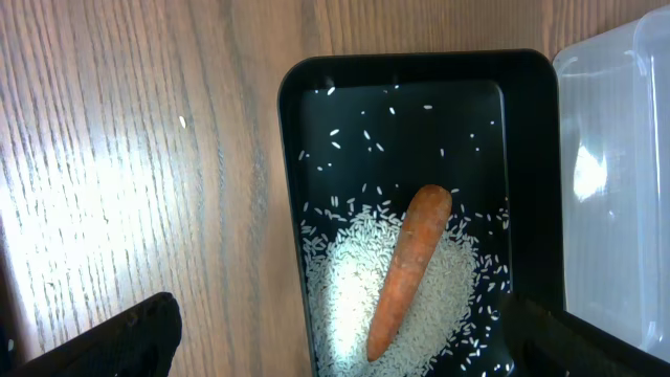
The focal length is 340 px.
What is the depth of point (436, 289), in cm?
25.9
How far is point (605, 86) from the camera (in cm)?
23.3
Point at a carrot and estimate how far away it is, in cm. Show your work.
Position in the image: (429, 211)
Endpoints: (390, 268), (420, 280)
Span in pixels = √((420 - 390)² + (280 - 268)²) = 32 px
True span ≈ 2.1 cm
Depth = focal length · true span / span in pixels = 340 · 2.1 / 32 = 22.3 cm
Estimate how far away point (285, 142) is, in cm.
21.3
